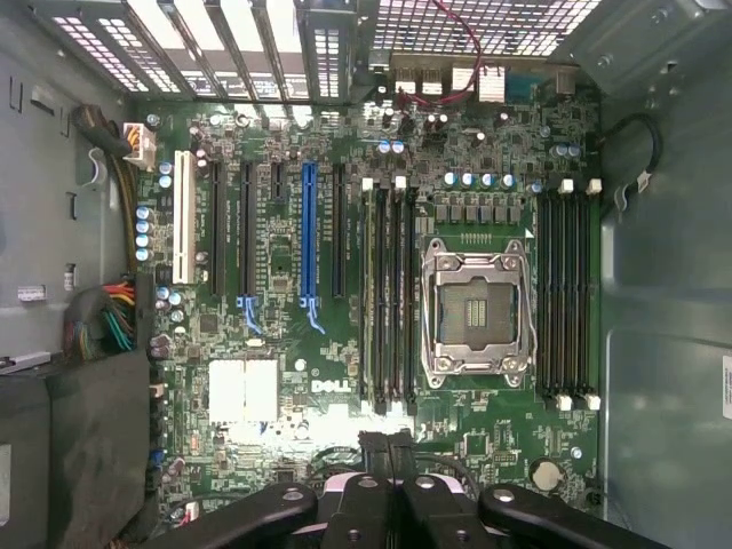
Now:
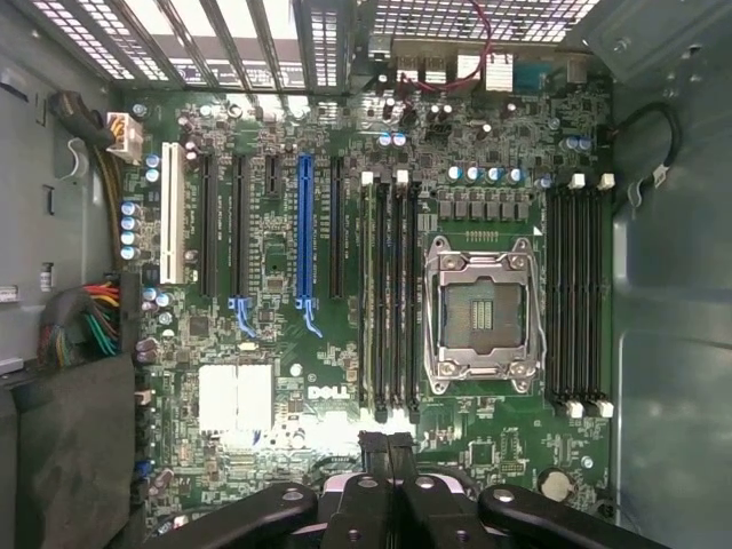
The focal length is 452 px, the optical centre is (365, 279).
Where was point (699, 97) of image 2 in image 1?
[677, 109]
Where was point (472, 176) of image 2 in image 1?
[467, 182]
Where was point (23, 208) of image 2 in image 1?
[50, 214]
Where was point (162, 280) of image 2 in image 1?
[175, 280]
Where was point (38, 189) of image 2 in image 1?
[62, 196]
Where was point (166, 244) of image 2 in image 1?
[178, 246]
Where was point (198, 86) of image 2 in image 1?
[208, 97]
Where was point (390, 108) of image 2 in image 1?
[389, 117]
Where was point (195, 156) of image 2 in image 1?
[205, 163]
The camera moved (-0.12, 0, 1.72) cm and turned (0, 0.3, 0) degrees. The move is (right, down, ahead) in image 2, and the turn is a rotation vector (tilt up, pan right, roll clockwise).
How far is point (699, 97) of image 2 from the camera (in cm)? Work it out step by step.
In image 1: (677, 109)
Lens distortion: small
Without the rotation = (677, 109) rotated by (0, -0.3, 0) degrees = (674, 110)
Shift in x = 674 − 699 = -25 px
Pixels from centre = 674 − 365 = 309 px
Depth = (focal length × move right − pixels from centre × move ahead) / shift = (452 × (-0.12) − 309 × 1.72) / (-25) = (-54.24 − 531.48) / (-25) = -585.72 / (-25) = 23.4 cm
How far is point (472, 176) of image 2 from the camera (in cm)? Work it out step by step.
In image 1: (467, 182)
Lens distortion: small
Without the rotation = (467, 182) rotated by (0, -0.3, 0) degrees = (465, 182)
Shift in x = 465 − 472 = -7 px, too small to triangulate
Estimated depth ≈ 29.4 cm
